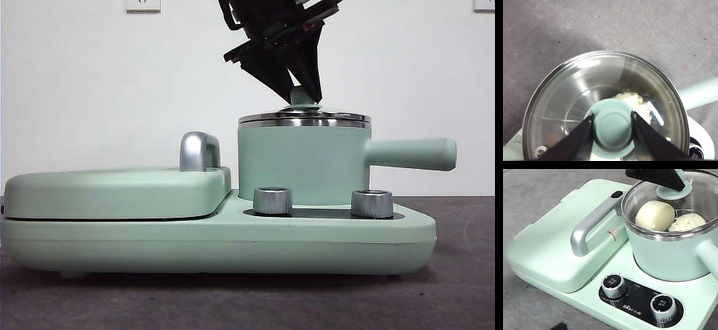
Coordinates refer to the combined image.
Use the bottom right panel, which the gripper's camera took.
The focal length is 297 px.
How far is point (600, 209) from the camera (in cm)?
46.9
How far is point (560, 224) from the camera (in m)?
0.52
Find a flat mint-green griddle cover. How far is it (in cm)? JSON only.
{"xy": [556, 244], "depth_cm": 48.5}
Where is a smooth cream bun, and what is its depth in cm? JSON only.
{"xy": [653, 215], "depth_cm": 44.0}
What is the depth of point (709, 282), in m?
0.42
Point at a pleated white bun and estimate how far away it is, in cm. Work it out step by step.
Position in the image: (686, 222)
Edge pixels: (670, 226), (703, 218)
Apparent size = sqrt((703 - 670)^2 + (226 - 218)^2) = 34 px
True size: about 4.9 cm
Distance = focal length * true size / apparent size = 297 * 4.9 / 34 = 42.8 cm
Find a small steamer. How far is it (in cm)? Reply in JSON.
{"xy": [675, 258], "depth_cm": 39.5}
